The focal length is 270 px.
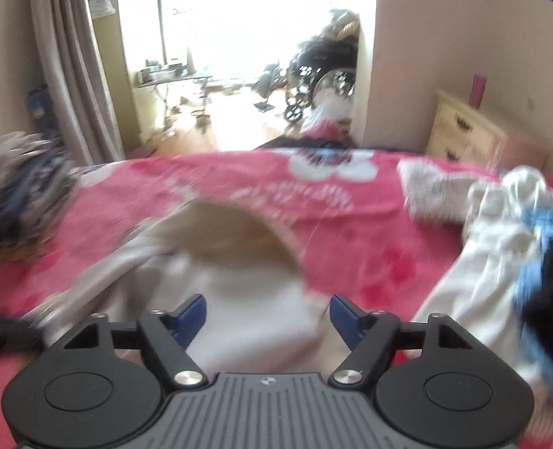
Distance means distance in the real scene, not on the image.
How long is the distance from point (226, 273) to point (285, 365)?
0.096 metres

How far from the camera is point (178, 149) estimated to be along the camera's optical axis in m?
1.758

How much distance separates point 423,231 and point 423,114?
1.186m

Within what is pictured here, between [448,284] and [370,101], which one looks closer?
[448,284]

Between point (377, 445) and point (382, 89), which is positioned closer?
point (377, 445)

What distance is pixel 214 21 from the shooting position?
7.408ft

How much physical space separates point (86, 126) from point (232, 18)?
80.22 inches

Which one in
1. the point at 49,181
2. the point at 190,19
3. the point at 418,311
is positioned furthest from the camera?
the point at 190,19

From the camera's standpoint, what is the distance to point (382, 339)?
73 mm

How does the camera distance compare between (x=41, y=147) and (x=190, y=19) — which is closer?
(x=41, y=147)

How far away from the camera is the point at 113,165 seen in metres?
0.572

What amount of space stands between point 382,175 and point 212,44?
9.137ft

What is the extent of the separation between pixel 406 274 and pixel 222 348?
28.2 centimetres

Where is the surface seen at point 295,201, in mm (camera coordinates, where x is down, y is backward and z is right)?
(-39, -459, 31)

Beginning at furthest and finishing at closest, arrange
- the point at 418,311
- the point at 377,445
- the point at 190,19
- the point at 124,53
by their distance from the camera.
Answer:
the point at 190,19, the point at 124,53, the point at 418,311, the point at 377,445

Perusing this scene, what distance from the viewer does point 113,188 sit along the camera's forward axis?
19.76 inches

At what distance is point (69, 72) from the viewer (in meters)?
0.943

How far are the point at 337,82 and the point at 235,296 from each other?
1.767 metres

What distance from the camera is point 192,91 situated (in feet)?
8.079

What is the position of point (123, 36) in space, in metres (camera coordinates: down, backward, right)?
(-1.209, -1.227, -0.949)

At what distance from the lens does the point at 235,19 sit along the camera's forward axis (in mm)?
2257

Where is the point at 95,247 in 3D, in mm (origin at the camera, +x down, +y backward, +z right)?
(36, -384, -300)

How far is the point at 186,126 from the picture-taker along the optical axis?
6.710 ft
